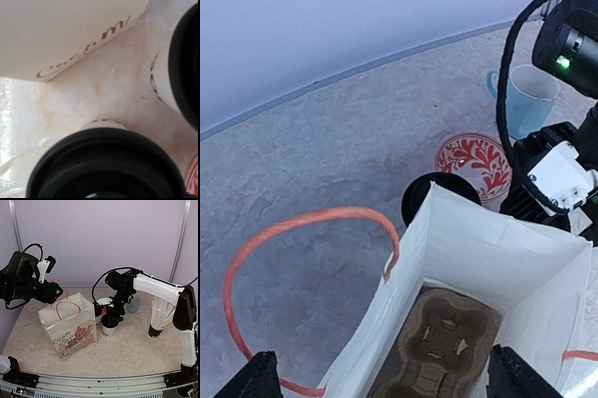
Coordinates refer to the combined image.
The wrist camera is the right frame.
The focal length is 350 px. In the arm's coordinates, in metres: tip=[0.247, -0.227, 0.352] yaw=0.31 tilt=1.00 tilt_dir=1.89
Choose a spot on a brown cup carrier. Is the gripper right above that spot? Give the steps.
Brown cup carrier: at (443, 364)
Where the gripper would land: (389, 382)
Offset right in the image: about 0.064 m
Offset up in the image: about 0.018 m
Image right, in the arm's axes = (cos(yaw), sin(yaw)) = (cos(0.31), sin(0.31)) = (0.952, 0.305)
Image up, in the arm's axes = (-sin(yaw), cos(yaw)) = (-0.305, 0.952)
Move = offset right * image right + offset up * image up = 0.064 * (0.952, 0.305) + 0.018 * (-0.305, 0.952) = (0.055, 0.037) m
Goal = tip + move = (0.247, -0.227) + (0.055, 0.037) = (0.302, -0.190) m
Length of the move = sqrt(0.055^2 + 0.037^2) = 0.066 m
Lined up (within 0.02 m)? 0.066 >= 0.02, so no
